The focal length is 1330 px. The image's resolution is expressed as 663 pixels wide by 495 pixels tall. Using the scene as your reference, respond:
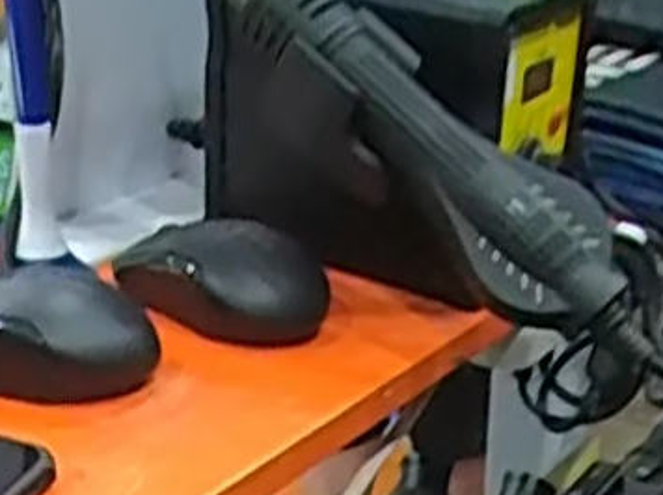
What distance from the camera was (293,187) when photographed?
0.61m

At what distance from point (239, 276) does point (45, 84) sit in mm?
124

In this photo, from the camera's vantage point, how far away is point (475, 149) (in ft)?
1.76

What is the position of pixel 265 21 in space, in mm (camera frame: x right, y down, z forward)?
(-28, -96, 568)

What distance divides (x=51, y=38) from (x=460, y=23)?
18.0 centimetres

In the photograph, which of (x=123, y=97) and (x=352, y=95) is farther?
(x=123, y=97)

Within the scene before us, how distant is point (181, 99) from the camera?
738 mm

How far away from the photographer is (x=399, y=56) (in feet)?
1.88

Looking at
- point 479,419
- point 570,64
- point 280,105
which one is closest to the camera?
point 280,105

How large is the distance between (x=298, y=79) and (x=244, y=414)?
0.15 meters

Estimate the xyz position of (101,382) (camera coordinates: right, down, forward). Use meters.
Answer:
(-0.087, 0.051, 0.499)

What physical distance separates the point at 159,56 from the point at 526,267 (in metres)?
0.29

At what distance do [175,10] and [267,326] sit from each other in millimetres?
229

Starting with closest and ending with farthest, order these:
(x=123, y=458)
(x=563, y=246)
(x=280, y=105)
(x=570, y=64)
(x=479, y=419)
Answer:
1. (x=123, y=458)
2. (x=563, y=246)
3. (x=280, y=105)
4. (x=570, y=64)
5. (x=479, y=419)

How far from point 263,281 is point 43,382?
0.337ft

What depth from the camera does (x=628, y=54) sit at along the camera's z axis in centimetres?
97.7

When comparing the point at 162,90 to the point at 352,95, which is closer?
the point at 352,95

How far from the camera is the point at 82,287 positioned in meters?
0.53

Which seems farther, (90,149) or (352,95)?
(90,149)

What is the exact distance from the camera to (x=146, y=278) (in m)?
0.58

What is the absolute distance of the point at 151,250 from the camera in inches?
22.81

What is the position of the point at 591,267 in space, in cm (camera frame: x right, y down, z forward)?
(10.2, 0.8, 51.8)

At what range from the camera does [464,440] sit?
1.24 m
